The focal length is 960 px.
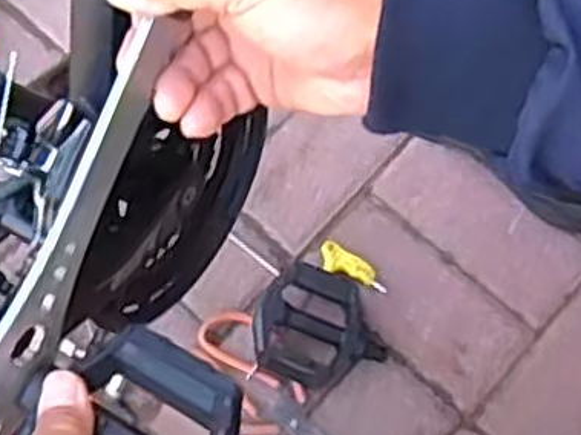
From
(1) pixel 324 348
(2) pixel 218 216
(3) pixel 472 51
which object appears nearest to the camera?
(3) pixel 472 51

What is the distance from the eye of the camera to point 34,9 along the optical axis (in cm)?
93.5

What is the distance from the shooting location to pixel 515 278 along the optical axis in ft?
2.94

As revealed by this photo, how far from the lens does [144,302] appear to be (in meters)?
0.61

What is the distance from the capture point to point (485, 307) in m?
0.89

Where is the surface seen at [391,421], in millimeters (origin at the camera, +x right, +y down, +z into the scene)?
(84, 174, 856)

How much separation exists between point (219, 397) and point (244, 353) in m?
0.44

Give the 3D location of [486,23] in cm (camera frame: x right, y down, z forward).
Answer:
(7.3, -7.3, 36.6)

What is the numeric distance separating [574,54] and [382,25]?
0.232ft

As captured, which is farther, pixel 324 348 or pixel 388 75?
pixel 324 348

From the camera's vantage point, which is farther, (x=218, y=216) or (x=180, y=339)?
(x=180, y=339)

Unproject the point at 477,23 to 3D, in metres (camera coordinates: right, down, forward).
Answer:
(0.070, -0.074, 0.367)

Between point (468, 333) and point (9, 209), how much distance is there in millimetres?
458

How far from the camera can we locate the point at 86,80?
55.8cm

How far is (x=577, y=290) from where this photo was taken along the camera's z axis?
2.935ft

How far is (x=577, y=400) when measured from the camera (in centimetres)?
87.5

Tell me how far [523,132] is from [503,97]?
0.02m

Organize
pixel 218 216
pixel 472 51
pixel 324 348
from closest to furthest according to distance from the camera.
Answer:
pixel 472 51 → pixel 218 216 → pixel 324 348

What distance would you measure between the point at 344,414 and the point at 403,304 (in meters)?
0.11

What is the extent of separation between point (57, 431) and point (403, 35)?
0.701 ft

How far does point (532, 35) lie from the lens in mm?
361

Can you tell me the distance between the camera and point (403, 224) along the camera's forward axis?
90.1 centimetres
